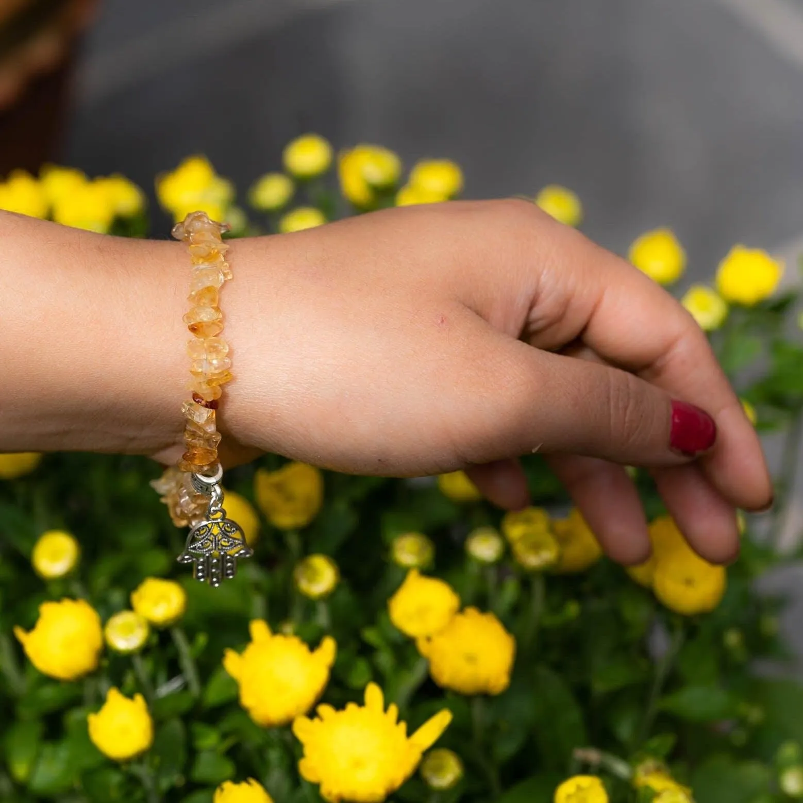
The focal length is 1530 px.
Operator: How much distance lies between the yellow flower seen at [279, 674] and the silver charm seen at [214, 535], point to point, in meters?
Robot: 0.041 m.
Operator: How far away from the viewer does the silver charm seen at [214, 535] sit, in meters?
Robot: 0.407 m.
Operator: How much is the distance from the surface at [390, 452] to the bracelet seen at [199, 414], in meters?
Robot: 0.051 m.
